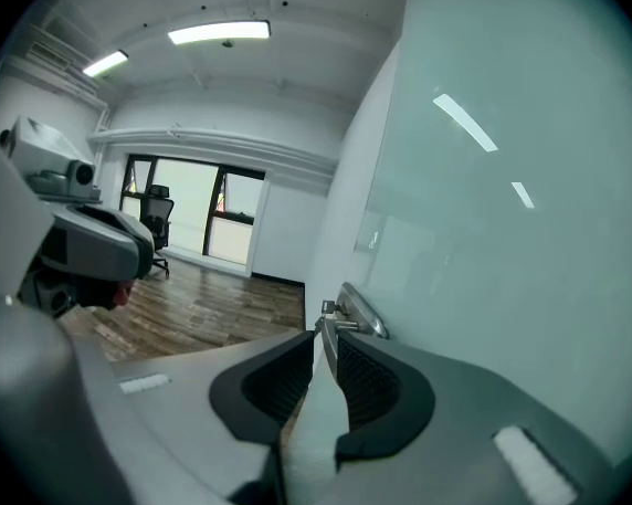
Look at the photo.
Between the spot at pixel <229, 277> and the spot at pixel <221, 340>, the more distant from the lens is the spot at pixel <229, 277>.
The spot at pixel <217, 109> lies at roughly 187 centimetres from the camera.
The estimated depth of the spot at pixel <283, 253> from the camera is 251 centimetres.
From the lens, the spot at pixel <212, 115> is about 188 centimetres away.
